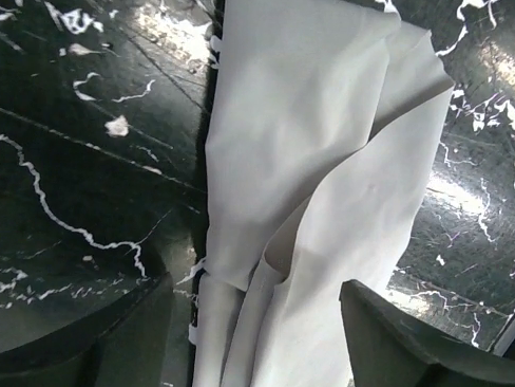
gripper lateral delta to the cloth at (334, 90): 2.5 centimeters right
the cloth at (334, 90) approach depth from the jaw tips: 4.3 centimeters
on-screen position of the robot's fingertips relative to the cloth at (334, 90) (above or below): below
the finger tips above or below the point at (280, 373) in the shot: above
